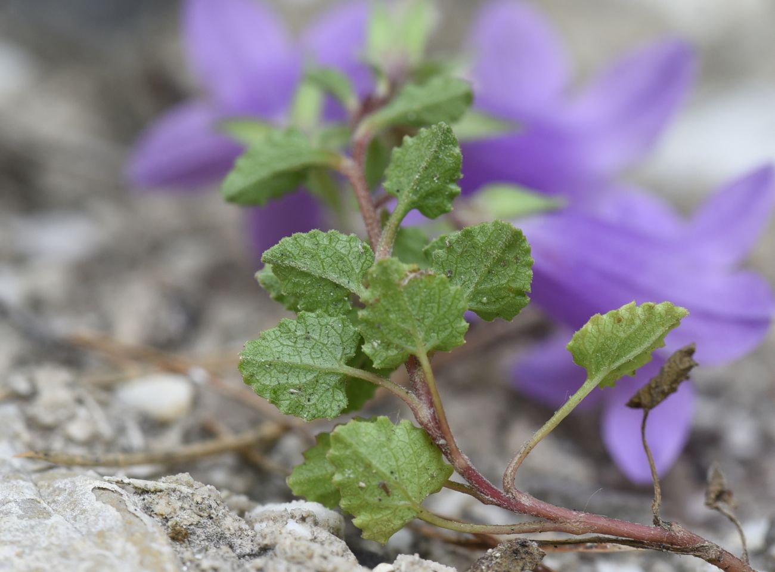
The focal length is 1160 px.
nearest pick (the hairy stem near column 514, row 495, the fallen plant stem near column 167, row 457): the hairy stem
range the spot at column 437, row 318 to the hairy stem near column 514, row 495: 1.8 centimeters
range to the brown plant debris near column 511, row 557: 10.9 centimeters
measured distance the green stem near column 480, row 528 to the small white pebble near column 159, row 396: 5.6 centimeters
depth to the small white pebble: 14.9 centimeters
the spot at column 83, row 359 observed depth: 16.4 centimeters
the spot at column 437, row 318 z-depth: 10.8 centimeters
